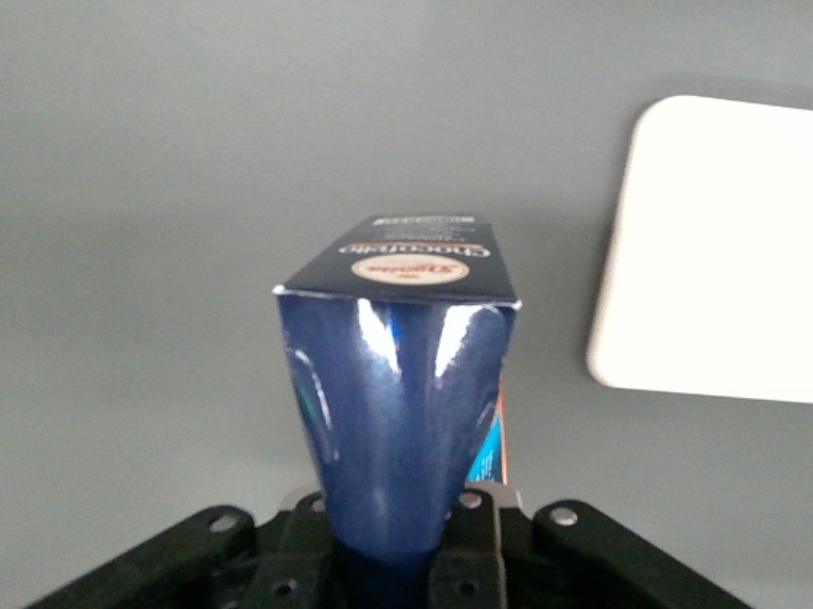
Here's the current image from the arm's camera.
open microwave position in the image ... Can't see any open microwave
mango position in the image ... No mango visible
